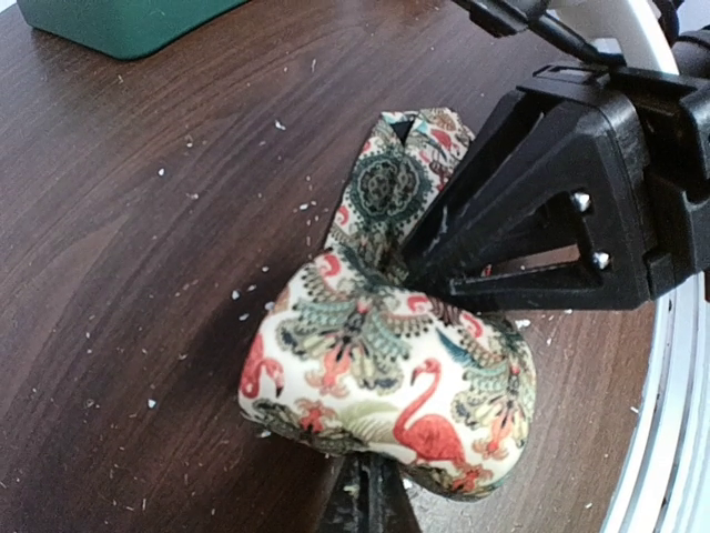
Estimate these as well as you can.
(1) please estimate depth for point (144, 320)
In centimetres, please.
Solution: 13.1cm or so.
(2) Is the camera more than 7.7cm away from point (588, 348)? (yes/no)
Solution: Yes
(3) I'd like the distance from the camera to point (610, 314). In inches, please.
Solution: Somewhere near 6.9in.
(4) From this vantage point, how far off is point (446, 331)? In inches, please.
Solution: The camera is 3.2in from point (446, 331).
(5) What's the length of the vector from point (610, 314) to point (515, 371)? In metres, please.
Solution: approx 0.140m
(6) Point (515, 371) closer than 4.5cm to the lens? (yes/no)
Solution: No
